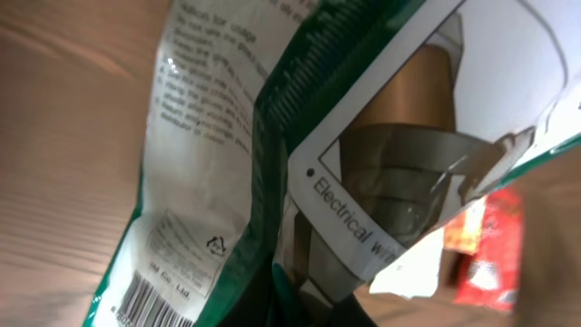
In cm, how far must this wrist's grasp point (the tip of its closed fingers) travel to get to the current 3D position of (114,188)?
23.0

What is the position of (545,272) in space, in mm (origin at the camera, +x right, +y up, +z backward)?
(374, -160, -432)

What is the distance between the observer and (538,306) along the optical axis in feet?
1.386

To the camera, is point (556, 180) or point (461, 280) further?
point (556, 180)

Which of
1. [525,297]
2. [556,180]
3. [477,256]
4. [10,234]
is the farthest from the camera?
[556,180]

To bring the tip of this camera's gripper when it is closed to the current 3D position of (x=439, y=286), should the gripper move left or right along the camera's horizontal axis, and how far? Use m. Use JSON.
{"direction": "right", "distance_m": 0.186}

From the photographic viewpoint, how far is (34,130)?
24.5cm

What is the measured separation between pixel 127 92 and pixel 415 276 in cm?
35.6

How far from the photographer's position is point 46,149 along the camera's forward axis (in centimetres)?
24.7

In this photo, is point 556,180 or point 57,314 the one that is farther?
point 556,180

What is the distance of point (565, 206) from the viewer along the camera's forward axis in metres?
0.457

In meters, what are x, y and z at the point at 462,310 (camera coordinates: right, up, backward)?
(0.220, -0.190, -0.378)

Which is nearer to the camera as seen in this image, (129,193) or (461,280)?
(129,193)

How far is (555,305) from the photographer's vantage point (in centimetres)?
43.3

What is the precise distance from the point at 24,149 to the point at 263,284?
27.8cm

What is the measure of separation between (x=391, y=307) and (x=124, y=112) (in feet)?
1.162

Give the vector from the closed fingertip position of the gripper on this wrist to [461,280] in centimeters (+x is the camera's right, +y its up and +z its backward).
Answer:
(21.1, -11.1, -26.8)

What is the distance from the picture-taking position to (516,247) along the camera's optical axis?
0.374 meters

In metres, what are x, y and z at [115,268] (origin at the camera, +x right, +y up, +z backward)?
(-0.155, -0.092, -0.256)

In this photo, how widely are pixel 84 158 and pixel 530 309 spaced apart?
58.6 cm

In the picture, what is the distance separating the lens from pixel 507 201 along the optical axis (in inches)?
15.26

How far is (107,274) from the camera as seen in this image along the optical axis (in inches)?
10.04

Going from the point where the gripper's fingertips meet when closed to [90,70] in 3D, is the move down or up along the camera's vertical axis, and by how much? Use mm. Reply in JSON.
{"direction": "up", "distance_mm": 117}

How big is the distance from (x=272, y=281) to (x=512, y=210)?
0.425 metres

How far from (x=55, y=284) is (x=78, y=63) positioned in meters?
0.191

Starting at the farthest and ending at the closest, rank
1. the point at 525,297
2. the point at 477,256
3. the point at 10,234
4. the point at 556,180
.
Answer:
the point at 556,180
the point at 525,297
the point at 477,256
the point at 10,234

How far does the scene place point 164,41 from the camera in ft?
0.917
